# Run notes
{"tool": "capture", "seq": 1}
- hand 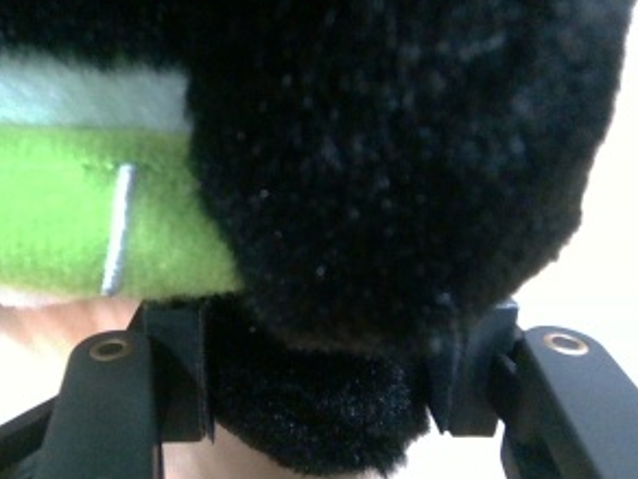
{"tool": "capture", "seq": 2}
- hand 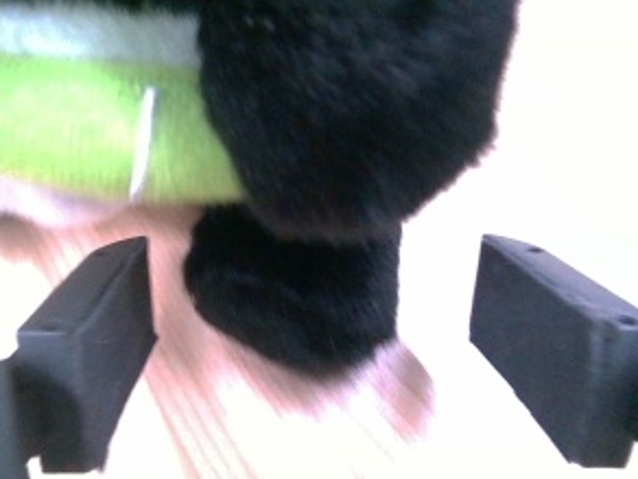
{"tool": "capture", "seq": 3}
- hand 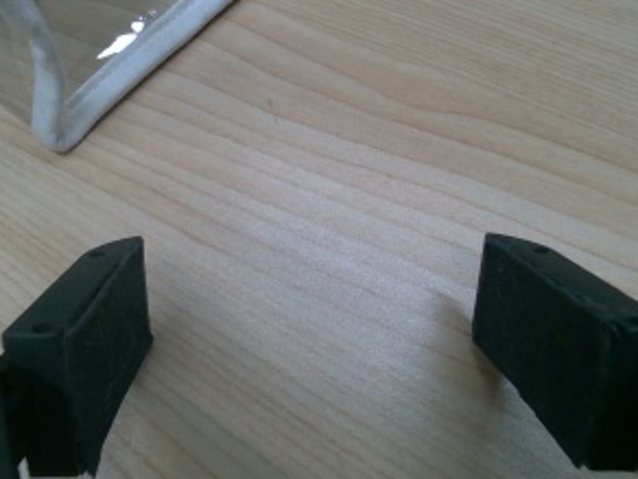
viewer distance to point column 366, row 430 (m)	0.10
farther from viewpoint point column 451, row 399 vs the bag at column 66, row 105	bag at column 66, row 105
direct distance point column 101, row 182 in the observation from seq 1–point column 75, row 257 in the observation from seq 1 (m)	0.01
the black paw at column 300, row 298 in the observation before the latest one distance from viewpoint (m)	0.11
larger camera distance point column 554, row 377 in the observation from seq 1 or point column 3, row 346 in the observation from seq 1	point column 3, row 346 in the observation from seq 1
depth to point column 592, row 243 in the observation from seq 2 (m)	0.14
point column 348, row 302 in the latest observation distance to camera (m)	0.11
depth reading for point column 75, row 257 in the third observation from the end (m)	0.06
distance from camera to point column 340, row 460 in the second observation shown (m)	0.11
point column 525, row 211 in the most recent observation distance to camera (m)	0.13
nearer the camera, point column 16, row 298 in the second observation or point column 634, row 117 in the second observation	point column 16, row 298 in the second observation
